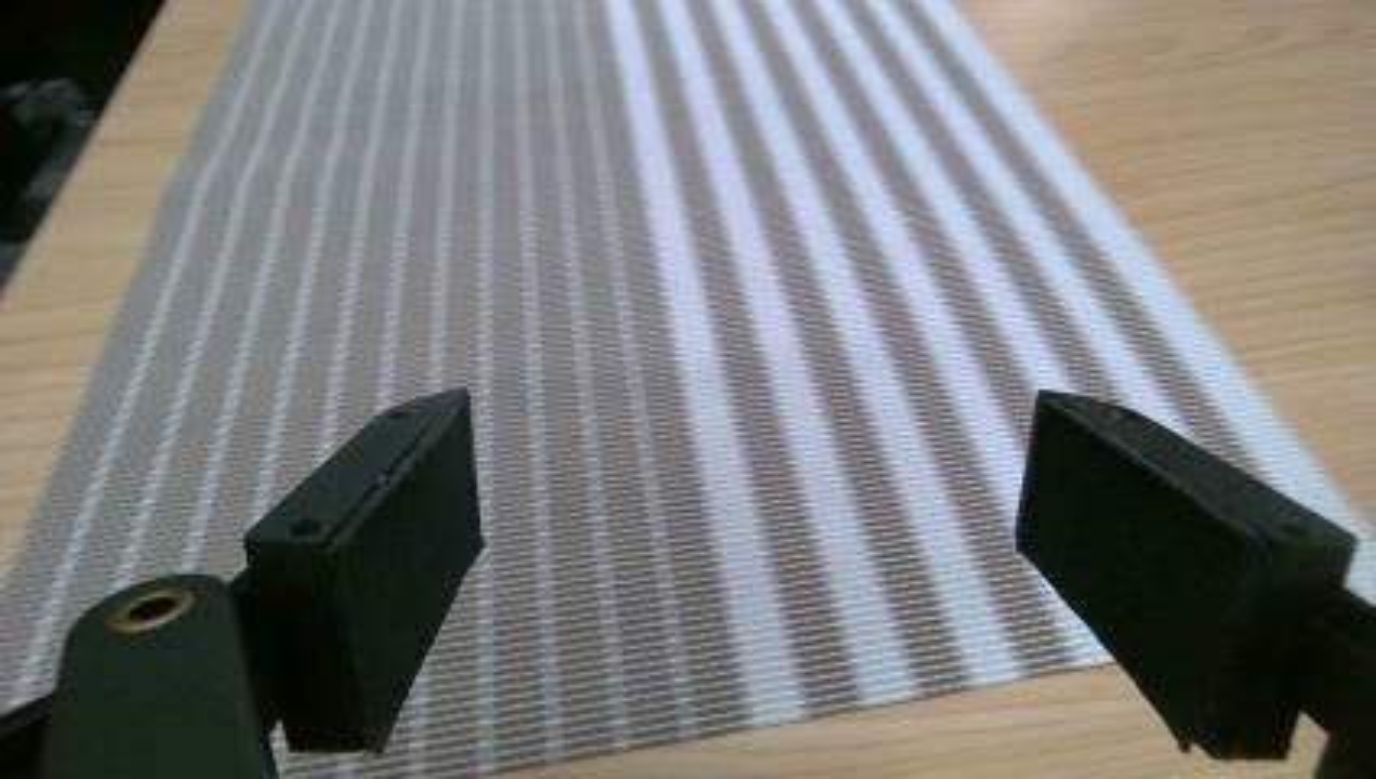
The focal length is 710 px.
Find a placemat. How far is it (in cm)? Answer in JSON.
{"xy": [650, 326], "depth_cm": 19.4}
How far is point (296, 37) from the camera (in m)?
0.280
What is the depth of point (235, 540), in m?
0.155
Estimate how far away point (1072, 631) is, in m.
0.147
